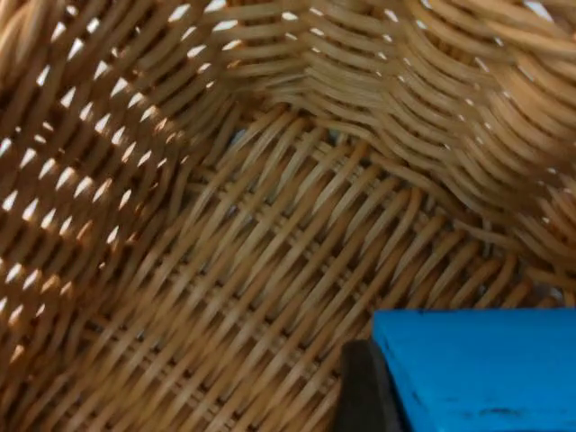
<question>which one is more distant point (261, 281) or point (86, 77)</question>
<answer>Point (261, 281).</answer>
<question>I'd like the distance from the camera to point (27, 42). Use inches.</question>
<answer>Roughly 3.9 inches.</answer>
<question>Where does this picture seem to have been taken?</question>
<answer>inside a wicker basket</answer>
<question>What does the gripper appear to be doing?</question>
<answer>reaching into a basket</answer>
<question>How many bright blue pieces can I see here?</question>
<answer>There is one bright blue piece.</answer>
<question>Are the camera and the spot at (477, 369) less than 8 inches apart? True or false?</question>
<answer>True.</answer>
